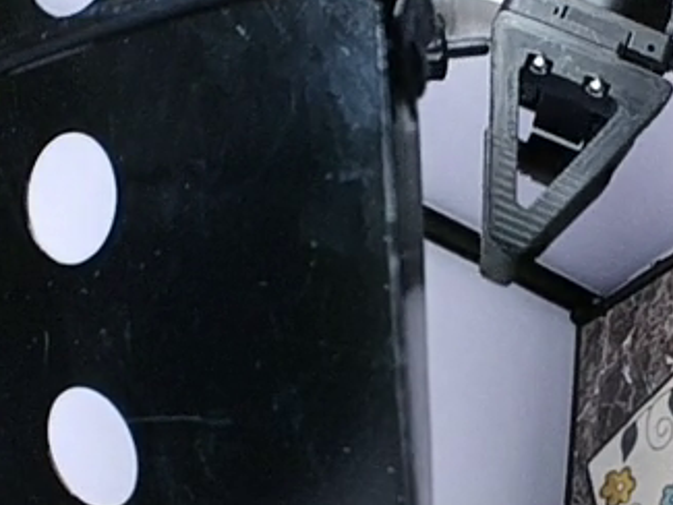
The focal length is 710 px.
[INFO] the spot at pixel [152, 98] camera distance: 101 millimeters.
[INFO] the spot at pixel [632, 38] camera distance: 237 millimeters.
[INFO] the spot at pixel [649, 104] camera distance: 222 millimeters.
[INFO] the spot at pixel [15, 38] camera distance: 113 millimeters.
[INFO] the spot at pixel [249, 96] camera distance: 94 millimeters.
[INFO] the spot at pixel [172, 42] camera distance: 99 millimeters.
